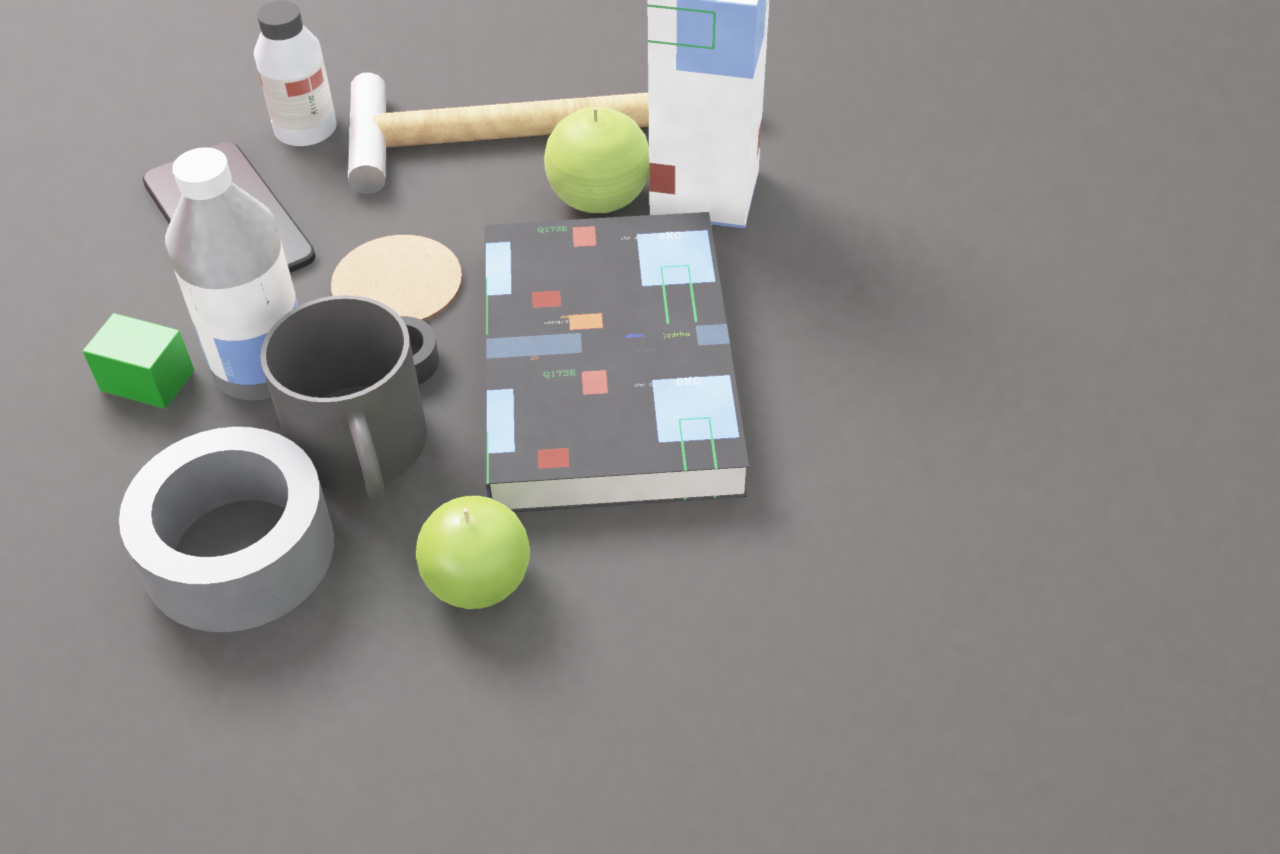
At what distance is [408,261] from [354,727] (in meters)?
0.357

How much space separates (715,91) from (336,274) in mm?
286

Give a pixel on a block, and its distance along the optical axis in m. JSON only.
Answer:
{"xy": [139, 360], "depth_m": 0.889}

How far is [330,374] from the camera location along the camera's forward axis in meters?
0.903

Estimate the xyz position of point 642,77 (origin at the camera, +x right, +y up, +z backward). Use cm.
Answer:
(0.2, 27.6, -113.3)

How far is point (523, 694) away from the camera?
0.776 metres

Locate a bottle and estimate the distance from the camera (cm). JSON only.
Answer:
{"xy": [293, 76], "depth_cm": 103.7}

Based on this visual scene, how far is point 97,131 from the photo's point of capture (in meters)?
1.098

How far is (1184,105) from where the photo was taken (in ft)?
3.612

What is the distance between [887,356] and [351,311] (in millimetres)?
343

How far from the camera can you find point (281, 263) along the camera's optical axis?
866mm

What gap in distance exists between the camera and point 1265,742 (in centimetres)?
75.2

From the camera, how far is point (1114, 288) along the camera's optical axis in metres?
0.973

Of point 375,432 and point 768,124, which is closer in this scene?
point 375,432

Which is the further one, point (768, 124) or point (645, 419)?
point (768, 124)

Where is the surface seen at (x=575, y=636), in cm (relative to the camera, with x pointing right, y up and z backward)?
(-3.6, -11.7, -80.0)

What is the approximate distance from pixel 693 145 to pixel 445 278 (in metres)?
0.191

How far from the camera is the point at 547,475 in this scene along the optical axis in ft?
2.744

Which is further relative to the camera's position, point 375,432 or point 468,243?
point 468,243
